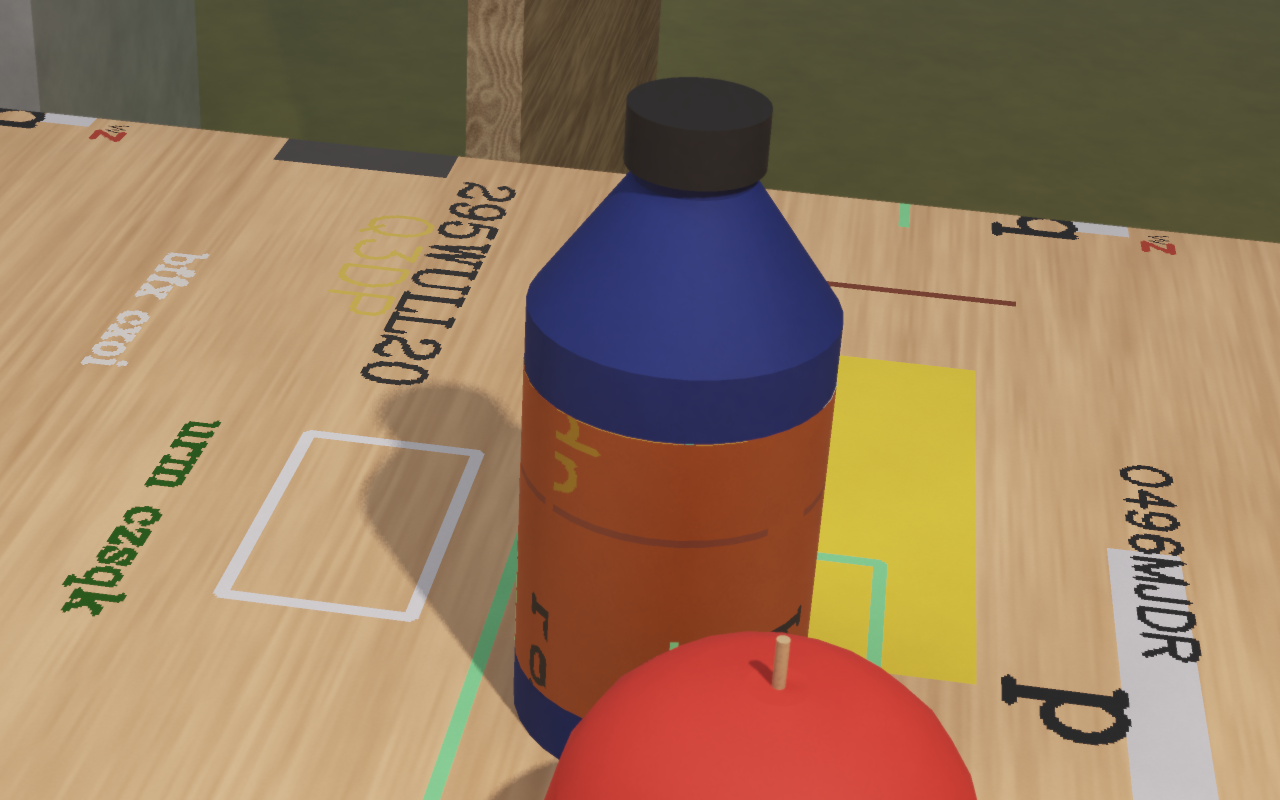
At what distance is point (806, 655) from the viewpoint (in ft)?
1.281

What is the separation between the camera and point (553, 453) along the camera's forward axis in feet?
1.458

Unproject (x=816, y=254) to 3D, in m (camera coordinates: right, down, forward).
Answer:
(0.061, -0.050, 0.724)

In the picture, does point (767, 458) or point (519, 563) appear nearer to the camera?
point (767, 458)

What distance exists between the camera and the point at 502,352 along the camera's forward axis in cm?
64.9

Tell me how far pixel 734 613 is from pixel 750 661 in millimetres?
66

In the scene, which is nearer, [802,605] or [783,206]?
[802,605]

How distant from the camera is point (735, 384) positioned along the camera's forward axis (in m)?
0.424

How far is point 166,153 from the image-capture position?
0.770 meters

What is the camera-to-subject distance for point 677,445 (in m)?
0.429

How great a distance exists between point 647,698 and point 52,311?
13.39 inches

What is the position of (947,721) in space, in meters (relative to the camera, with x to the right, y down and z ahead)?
(0.073, 0.076, 0.500)

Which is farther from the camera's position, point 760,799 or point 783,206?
point 783,206

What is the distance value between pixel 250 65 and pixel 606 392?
221.3 cm

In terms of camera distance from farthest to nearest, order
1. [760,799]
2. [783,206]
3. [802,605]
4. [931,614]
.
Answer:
[783,206] → [931,614] → [802,605] → [760,799]

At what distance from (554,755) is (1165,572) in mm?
183

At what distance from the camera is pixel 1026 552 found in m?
0.566

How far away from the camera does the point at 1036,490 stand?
0.595m

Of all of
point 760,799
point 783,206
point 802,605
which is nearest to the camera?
point 760,799

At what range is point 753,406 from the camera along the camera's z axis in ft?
1.403

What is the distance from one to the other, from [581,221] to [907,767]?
39.3 cm

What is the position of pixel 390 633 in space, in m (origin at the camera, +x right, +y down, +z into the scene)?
(-0.061, 0.057, 0.518)
